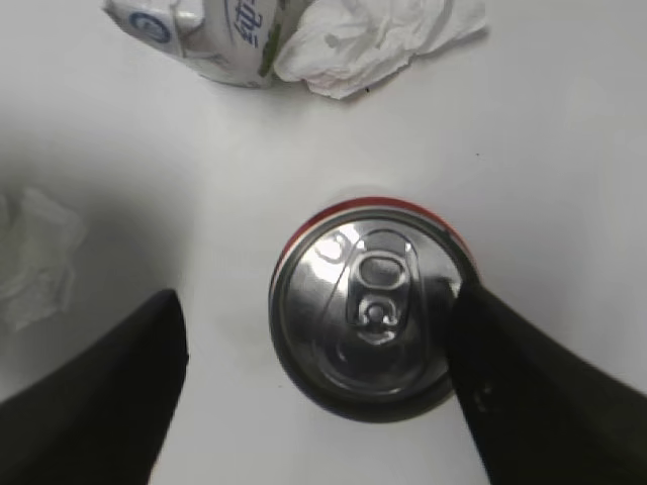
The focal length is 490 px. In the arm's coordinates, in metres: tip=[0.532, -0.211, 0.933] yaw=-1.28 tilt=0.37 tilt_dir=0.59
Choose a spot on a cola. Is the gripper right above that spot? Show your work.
Cola: at (366, 306)
Where the gripper would land: (321, 326)
Error right in the image ~ 0.011 m
Error up in the image ~ 0.005 m
Image right, in the arm's axes = (cos(yaw), sin(yaw)) = (cos(-1.28), sin(-1.28)) = (0.287, -0.958)
Image up, in the arm's axes = (-sin(yaw), cos(yaw)) = (0.958, 0.287)
Move = error right * image right + error up * image up = 0.011 * (0.287, -0.958) + 0.005 * (0.958, 0.287) = (0.008, -0.009) m
Target = tip + move = (0.532, -0.211) + (0.008, -0.009) = (0.540, -0.220) m
Distance to move = sqrt(0.008**2 + (-0.009)**2) = 0.012 m
Lined up (within 0.02 m)? 0.012 < 0.02, so yes
